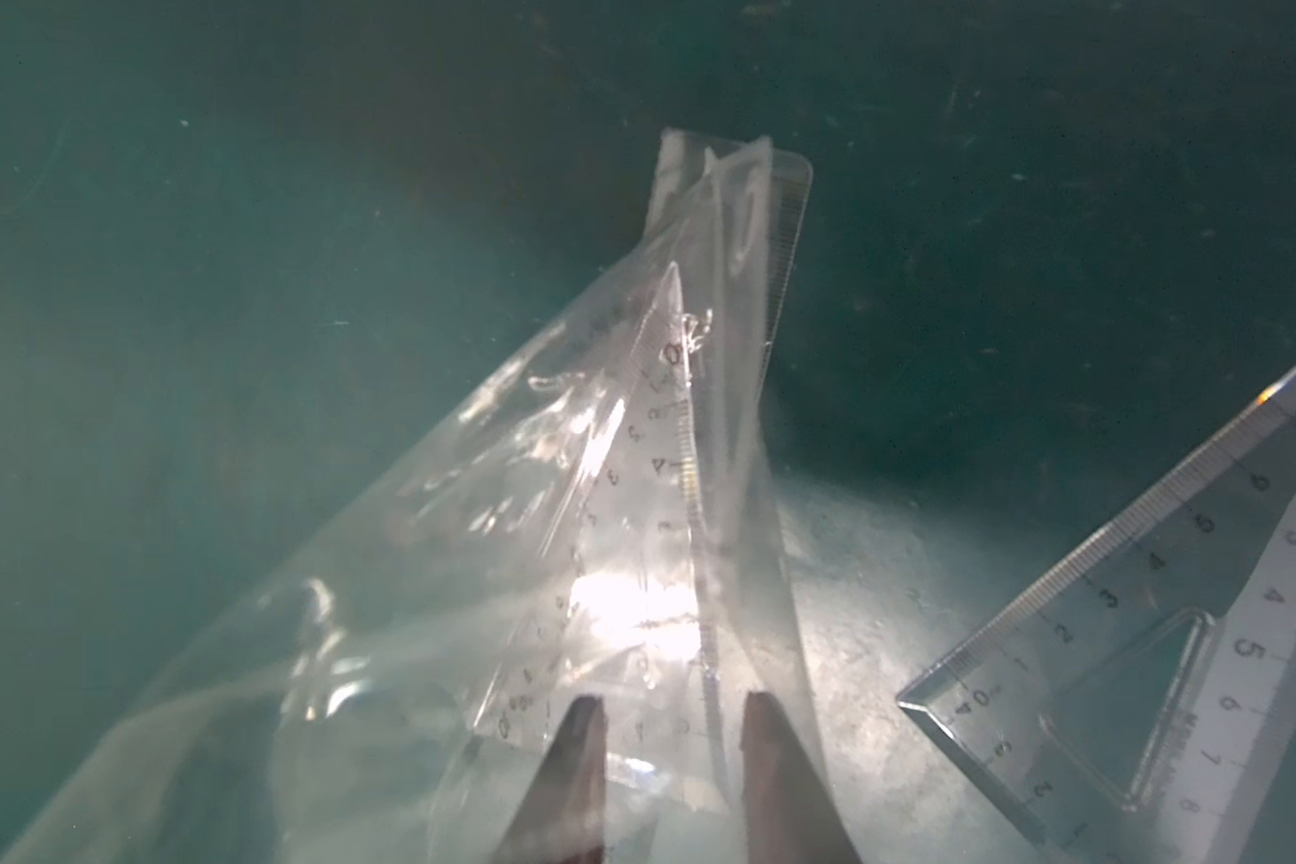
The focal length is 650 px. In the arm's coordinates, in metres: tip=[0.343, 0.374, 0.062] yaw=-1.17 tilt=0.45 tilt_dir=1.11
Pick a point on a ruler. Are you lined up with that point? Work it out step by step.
Ruler: pixel (1117, 704)
Spot straight below the gripper: (723, 600)
Offset right in the image ≈ 0.074 m
Offset up in the image ≈ -0.011 m
Image right, in the arm's axes = (cos(yaw), sin(yaw)) = (cos(-1.17), sin(-1.17)) = (0.390, -0.921)
Image up, in the arm's axes = (-sin(yaw), cos(yaw)) = (0.921, 0.390)
Move = offset right · image right + offset up · image up = 0.074 · (0.390, -0.921) + (-0.011) · (0.921, 0.390) = (0.019, -0.072) m
Target = tip + move = (0.343, 0.374) + (0.019, -0.072) = (0.362, 0.302) m
Length of the move = √(0.019² + (-0.072)²) = 0.074 m
Lined up (within 0.02 m)? 0.074 ≥ 0.02, so no
